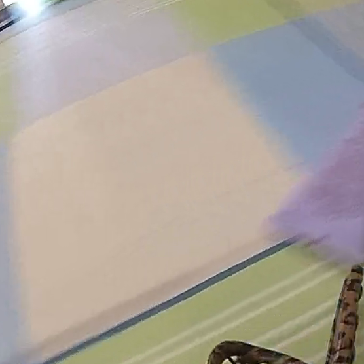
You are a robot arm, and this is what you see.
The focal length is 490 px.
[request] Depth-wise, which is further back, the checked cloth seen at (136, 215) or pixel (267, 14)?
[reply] pixel (267, 14)
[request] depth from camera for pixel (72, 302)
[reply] 20.4 centimetres
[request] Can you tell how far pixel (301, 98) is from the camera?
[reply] 26.8 centimetres
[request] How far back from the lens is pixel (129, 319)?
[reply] 19.2 centimetres
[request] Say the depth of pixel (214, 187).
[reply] 23.3 centimetres
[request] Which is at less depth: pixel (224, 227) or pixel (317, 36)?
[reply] pixel (224, 227)
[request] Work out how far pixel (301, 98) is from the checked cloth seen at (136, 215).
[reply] 11.4 centimetres
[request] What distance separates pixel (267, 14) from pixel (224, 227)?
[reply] 20.6 centimetres
